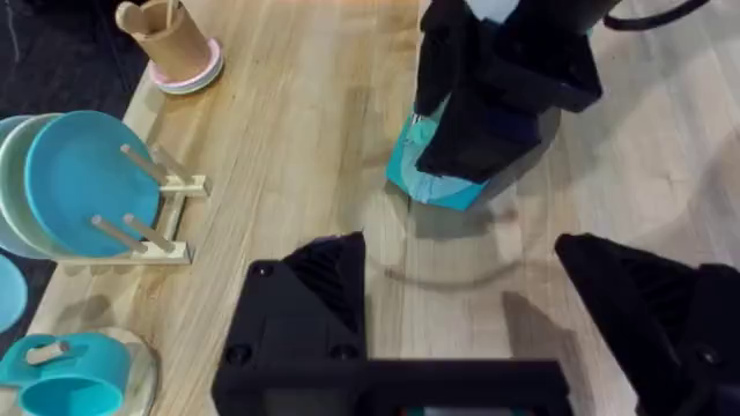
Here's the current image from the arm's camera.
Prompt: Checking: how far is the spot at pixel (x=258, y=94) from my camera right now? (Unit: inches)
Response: Roughly 18 in.

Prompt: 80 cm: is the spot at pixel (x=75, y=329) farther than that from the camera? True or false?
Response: False.

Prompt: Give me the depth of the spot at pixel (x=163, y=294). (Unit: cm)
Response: Roughly 35 cm.

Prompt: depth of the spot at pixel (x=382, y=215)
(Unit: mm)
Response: Roughly 362 mm.

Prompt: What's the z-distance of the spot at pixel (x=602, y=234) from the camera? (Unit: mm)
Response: Roughly 329 mm.

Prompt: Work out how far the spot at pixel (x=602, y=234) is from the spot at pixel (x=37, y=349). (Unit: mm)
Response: Roughly 385 mm.

